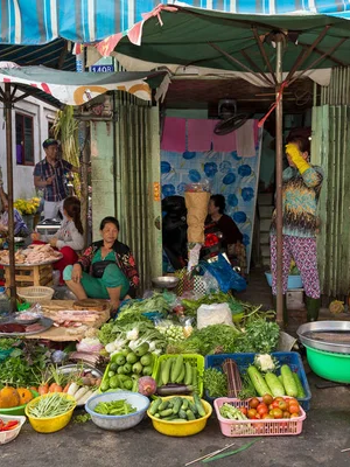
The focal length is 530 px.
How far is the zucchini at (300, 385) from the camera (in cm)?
396.2
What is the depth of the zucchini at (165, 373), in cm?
415.6
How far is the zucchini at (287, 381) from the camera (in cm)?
397.3
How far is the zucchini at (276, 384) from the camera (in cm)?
392.0
